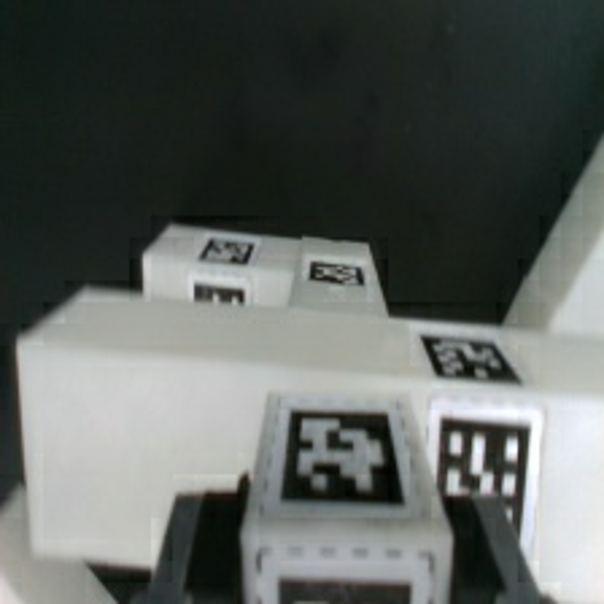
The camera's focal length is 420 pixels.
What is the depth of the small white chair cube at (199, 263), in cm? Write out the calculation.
Real size ≈ 5.6 cm
Edges: (143, 259), (291, 272)
Apparent size = √((291 − 143)² + (272 − 259)²) = 149 px
Depth = focal length × real size / apparent size = 420 × 5.6 / 149 = 15.8 cm
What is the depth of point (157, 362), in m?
0.10
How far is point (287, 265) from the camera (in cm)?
17.0
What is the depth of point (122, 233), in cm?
20.2
